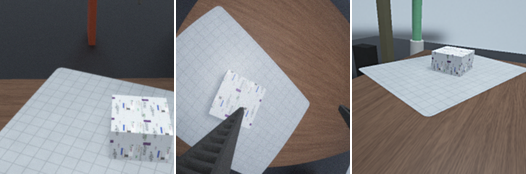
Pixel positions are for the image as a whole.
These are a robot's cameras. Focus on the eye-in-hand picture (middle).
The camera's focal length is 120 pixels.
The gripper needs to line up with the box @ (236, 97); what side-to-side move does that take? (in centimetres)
With respect to the gripper tips, the lateral displacement of the box @ (236, 97) is 11.1cm left.

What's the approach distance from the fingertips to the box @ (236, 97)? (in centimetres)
The approach depth from the fingertips to the box @ (236, 97) is about 17.1cm.

